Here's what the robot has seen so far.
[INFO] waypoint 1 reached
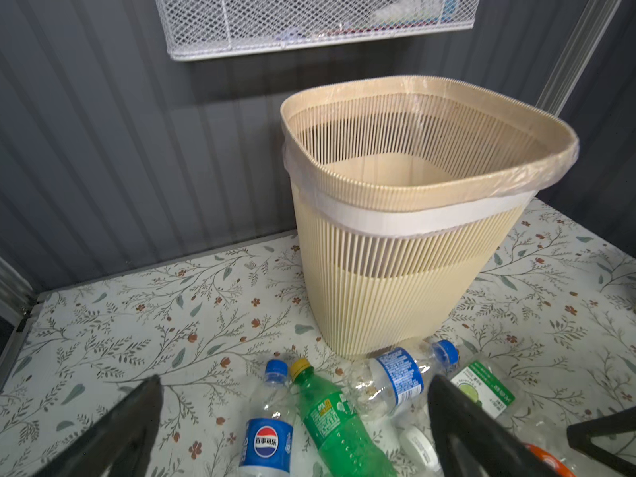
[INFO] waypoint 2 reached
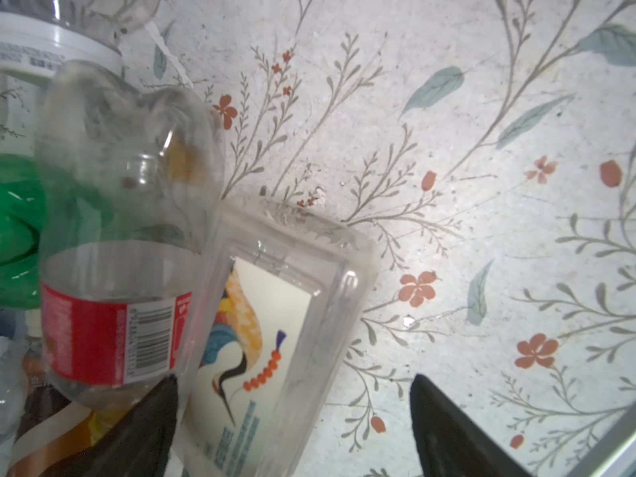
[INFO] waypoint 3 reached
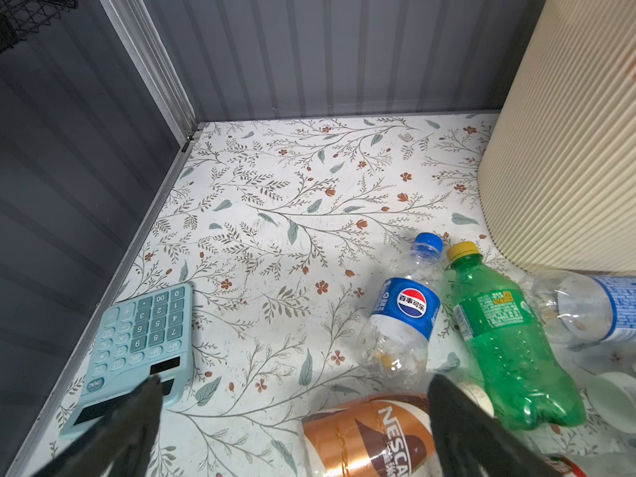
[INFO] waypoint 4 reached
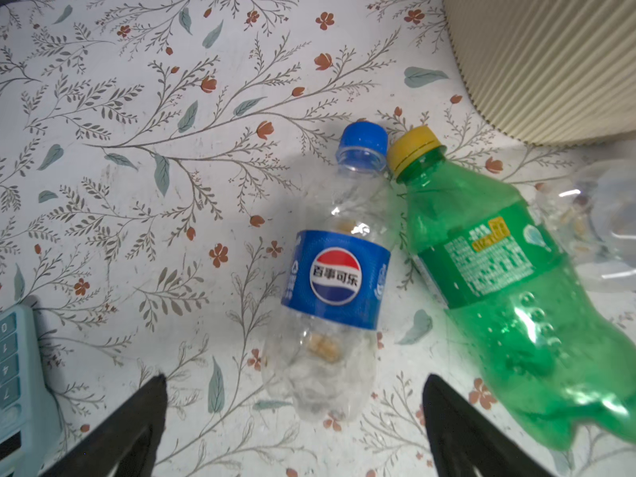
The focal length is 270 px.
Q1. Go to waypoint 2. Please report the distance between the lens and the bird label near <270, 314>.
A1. ~7.6 centimeters

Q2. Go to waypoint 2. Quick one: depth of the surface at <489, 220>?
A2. ~12.9 centimeters

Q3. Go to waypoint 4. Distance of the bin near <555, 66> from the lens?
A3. ~14.8 centimeters

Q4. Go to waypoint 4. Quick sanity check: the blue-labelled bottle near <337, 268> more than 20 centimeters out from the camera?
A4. No

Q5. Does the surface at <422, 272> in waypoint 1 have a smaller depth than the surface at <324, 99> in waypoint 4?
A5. No

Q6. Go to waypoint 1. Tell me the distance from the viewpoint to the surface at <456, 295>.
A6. ~35.6 centimeters

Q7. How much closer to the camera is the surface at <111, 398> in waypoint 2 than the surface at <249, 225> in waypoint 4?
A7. 11.7 centimeters

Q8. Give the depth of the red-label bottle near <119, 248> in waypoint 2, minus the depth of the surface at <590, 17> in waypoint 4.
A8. -4.4 centimeters

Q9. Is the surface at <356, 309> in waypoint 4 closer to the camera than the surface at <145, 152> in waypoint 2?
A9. No

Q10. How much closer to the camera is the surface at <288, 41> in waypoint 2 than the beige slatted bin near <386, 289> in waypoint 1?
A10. 16.3 centimeters

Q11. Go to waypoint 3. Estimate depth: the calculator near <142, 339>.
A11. ~29.3 centimeters

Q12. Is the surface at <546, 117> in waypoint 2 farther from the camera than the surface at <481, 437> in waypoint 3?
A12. Yes

